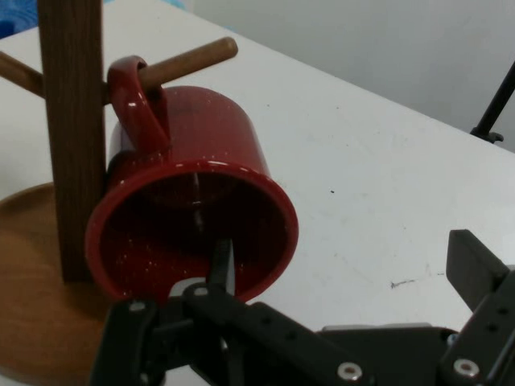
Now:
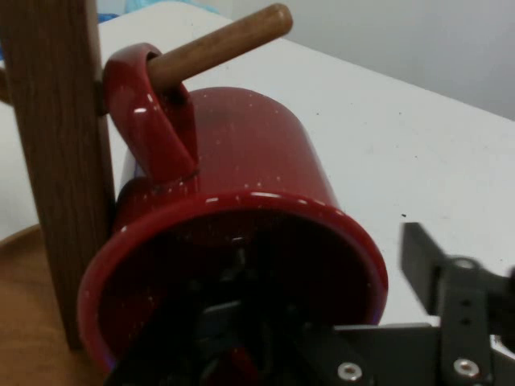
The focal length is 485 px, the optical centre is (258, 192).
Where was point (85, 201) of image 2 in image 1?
[88, 166]
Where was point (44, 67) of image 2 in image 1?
[70, 74]
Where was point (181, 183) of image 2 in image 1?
[159, 154]
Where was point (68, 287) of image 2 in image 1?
[69, 230]
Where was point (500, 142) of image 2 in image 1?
[416, 135]
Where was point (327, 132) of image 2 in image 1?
[274, 120]
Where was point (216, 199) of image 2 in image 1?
[183, 164]
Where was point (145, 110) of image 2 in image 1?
[136, 104]
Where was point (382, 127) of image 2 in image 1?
[320, 118]
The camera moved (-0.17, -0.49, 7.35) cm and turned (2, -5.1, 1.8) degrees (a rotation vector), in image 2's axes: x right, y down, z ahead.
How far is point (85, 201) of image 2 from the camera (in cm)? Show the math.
Match in image 1: (88, 166)
Lens distortion: small
Without the rotation = (88, 166) rotated by (-2, 5.1, -1.8) degrees = (135, 188)
Parallax in x = 135 - 85 = 50 px
Pixels from centre = 135 - 258 = -123 px
Depth = (focal length * move right - pixels from centre * move ahead) / parallax = (485 * (-0.17) - (-123) * 7.35) / 50 = (-82.45 - (-904.05)) / 50 = 821.6 / 50 = 16.4 cm
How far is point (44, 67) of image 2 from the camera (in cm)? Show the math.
Match in image 1: (70, 74)
Lens distortion: small
Without the rotation = (70, 74) rotated by (-2, 5.1, -1.8) degrees = (116, 100)
Parallax in x = 116 - 44 = 72 px
Pixels from centre = 116 - 258 = -142 px
Depth = (focal length * move right - pixels from centre * move ahead) / parallax = (485 * (-0.17) - (-142) * 7.35) / 72 = (-82.45 - (-1043.7)) / 72 = 961.25 / 72 = 13.4 cm
